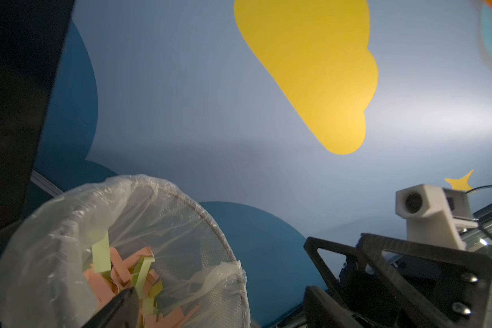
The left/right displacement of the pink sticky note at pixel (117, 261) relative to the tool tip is 19 cm left.
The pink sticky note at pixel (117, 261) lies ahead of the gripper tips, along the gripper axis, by 17 cm.
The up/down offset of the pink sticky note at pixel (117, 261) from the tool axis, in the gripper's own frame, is 18 cm down.
